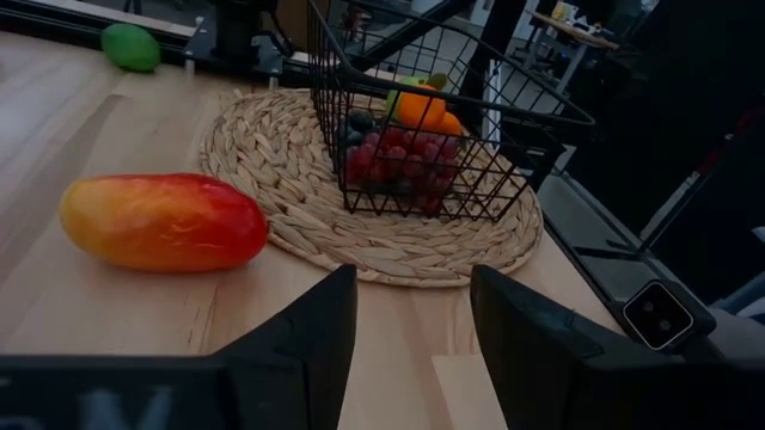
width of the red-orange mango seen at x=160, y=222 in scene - 60 millimetres
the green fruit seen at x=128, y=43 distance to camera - 442 millimetres
